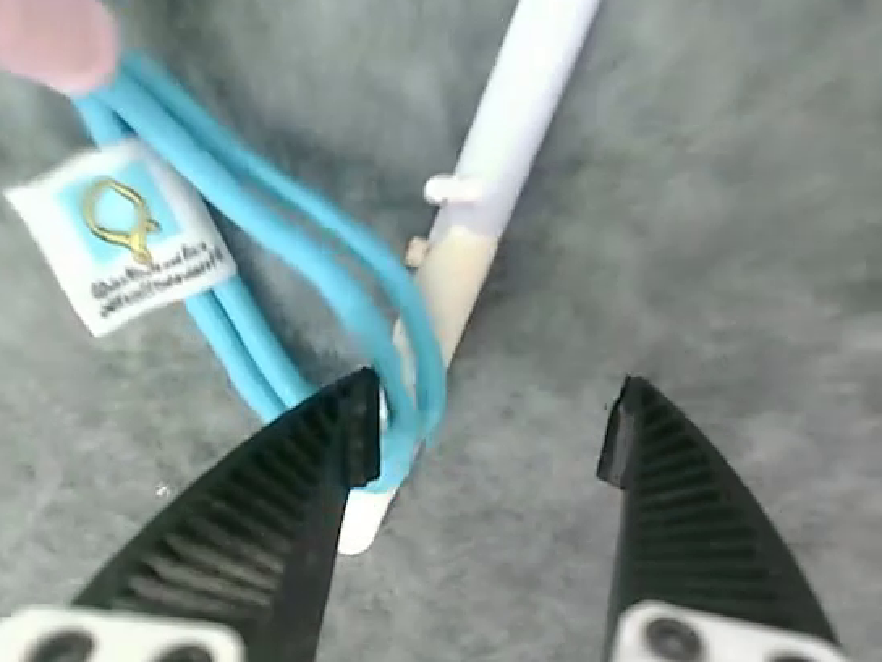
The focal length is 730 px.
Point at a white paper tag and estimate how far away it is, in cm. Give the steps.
Pixel: (128, 238)
Endpoints: (82, 154), (160, 306)
Size in the image = √((160 - 82)² + (306 - 154)²) = 171 px
Physical size ≈ 3.0 cm
Distance from the camera = focal length · physical size / size in the image = 730 · 3.0 / 171 = 12.8 cm
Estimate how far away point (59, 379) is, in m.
0.15
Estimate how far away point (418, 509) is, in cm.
16.0
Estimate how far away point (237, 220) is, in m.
0.12
